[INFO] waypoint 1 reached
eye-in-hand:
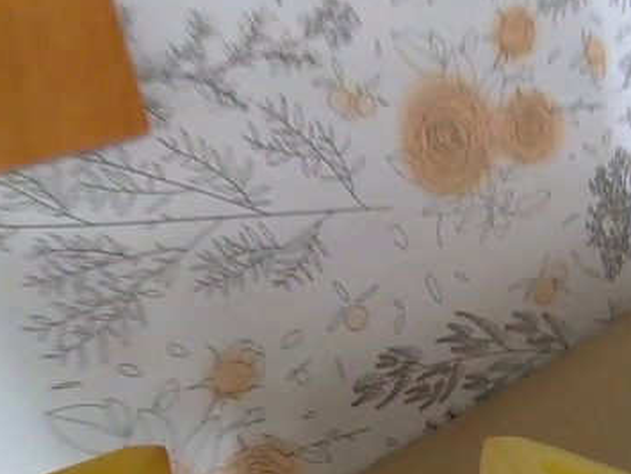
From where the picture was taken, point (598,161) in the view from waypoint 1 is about 12 in away.
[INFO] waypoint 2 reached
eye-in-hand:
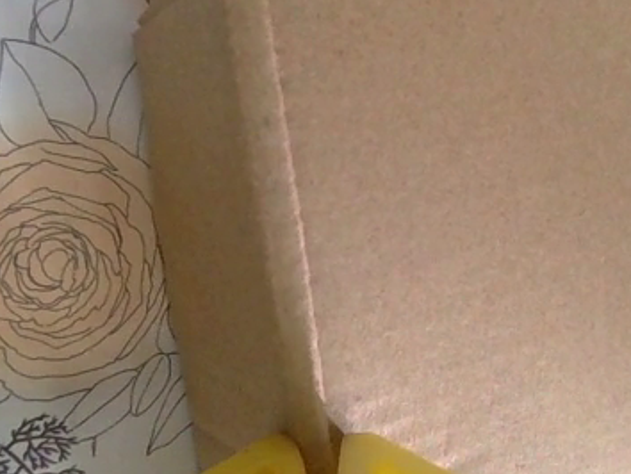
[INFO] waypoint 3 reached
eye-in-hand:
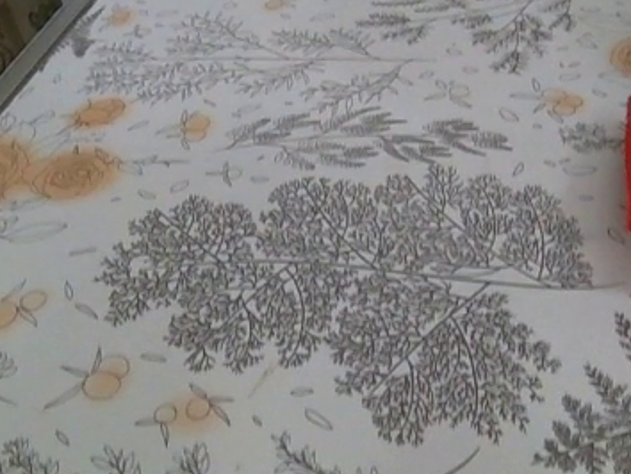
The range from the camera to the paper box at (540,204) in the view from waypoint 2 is 4 in.
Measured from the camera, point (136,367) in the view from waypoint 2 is 5 in away.
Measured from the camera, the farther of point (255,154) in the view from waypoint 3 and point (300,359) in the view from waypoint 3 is point (255,154) in the view from waypoint 3.
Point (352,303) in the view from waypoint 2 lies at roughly 4 in from the camera.
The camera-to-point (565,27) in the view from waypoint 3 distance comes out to 12 in.
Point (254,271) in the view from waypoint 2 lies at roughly 4 in from the camera.
